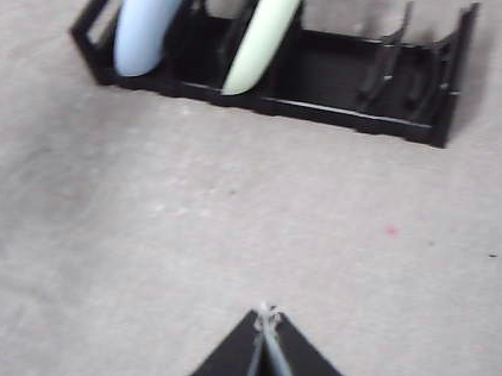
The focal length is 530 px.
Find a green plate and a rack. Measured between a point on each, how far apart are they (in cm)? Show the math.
Green plate: pixel (273, 12), depth ≈ 44.1 cm
Rack: pixel (356, 77), depth ≈ 57.8 cm
Gap across the image ≈ 9.2 cm
Depth gap = 57.8 − 44.1 = 13.7 cm
Distance = √(gap across the image² + depth gap²) = √(9.2² + 13.7²) = 16.5 cm
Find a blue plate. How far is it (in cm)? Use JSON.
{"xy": [156, 0], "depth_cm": 48.5}
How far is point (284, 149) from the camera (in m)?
0.55
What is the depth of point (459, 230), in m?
0.49
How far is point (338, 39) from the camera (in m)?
0.59
